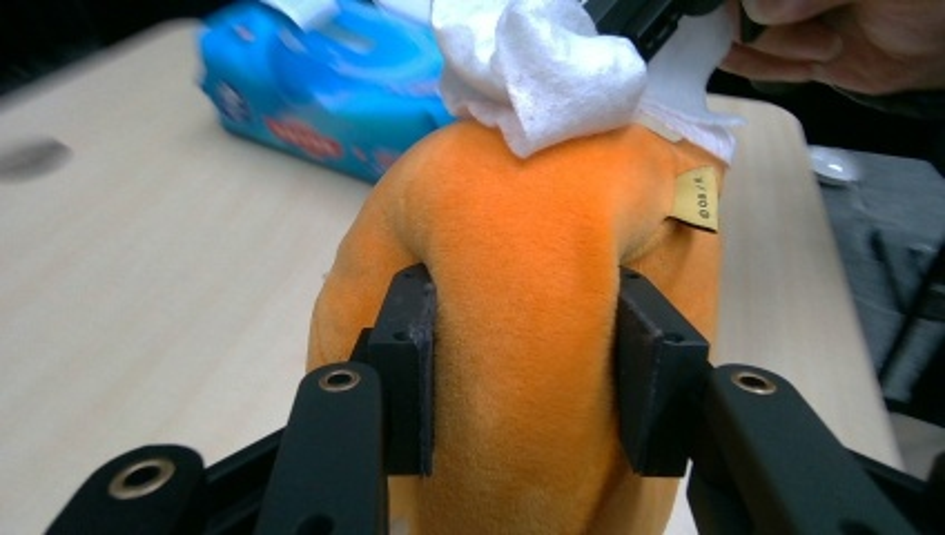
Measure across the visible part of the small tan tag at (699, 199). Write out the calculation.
Real span ≈ 1.0 cm
Edges: (674, 199), (718, 199)
Span in pixels = 718 − 674 = 44 px
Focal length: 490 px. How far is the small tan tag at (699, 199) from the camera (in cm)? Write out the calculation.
Depth = focal length × real span ÷ span in pixels = 490 × 1.0 ÷ 44 = 11.1 cm
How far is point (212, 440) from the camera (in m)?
0.194
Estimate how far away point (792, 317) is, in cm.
23.9
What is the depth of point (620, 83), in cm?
10.4
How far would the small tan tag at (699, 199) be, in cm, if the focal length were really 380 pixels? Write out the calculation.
Depth = focal length × real span ÷ span in pixels = 380 × 1.0 ÷ 44 = 8.6 cm
